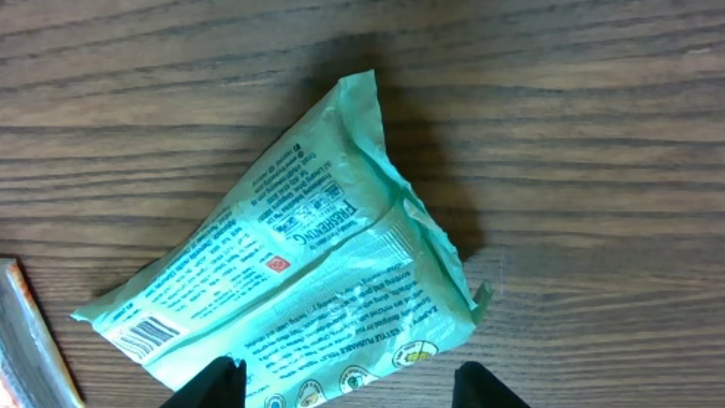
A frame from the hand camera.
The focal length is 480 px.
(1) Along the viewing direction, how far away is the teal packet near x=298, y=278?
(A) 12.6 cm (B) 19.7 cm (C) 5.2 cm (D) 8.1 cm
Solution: (A) 12.6 cm
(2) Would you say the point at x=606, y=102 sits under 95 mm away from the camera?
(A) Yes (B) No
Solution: (B) No
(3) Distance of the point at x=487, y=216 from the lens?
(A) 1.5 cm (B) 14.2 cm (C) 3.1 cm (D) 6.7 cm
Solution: (B) 14.2 cm
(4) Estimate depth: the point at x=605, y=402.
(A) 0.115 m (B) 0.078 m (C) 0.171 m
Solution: (C) 0.171 m
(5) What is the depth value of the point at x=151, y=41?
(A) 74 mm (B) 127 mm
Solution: (B) 127 mm
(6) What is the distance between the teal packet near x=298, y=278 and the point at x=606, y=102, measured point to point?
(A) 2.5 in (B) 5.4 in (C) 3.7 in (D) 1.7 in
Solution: (C) 3.7 in
